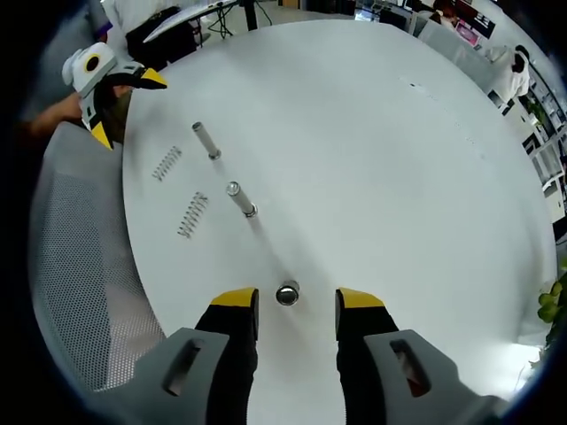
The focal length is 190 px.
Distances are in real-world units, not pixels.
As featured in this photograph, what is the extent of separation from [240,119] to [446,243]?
0.330 meters

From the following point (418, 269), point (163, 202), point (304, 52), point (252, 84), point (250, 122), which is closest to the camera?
point (418, 269)

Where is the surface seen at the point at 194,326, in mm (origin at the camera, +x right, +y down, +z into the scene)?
(-105, 128, 156)

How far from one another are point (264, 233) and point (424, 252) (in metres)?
0.186

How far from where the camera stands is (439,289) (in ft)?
0.522

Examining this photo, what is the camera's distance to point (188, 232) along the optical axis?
0.191 m

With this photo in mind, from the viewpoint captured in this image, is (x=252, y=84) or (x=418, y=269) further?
(x=252, y=84)

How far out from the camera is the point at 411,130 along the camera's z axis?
0.768 ft

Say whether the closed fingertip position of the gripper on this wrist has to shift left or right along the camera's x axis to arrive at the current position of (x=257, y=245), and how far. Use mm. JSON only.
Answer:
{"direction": "left", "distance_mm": 37}

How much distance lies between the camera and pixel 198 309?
163 mm

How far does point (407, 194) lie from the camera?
0.654 ft

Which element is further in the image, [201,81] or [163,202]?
[201,81]

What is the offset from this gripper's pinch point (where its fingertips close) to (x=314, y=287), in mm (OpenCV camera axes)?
(20, 14, 45)

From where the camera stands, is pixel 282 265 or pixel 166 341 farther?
pixel 282 265

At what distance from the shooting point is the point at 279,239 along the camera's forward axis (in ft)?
0.612

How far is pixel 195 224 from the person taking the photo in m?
0.194

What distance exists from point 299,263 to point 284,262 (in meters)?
0.014

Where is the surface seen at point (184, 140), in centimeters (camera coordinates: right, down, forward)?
(-15.8, -10.2, 23.6)

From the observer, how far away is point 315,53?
1.030 ft

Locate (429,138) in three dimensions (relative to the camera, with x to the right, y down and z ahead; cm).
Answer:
(22.7, -11.5, 23.0)

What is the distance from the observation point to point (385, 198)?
19.8 centimetres

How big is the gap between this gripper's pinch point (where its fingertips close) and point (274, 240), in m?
0.071

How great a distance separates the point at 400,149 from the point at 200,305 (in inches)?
12.40

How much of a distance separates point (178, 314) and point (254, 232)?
135mm

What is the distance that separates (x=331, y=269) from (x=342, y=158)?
13.0 cm

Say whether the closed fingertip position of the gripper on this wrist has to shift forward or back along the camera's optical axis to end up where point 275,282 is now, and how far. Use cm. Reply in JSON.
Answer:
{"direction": "forward", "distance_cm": 4.7}

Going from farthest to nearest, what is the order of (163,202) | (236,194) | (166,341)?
1. (163,202)
2. (236,194)
3. (166,341)
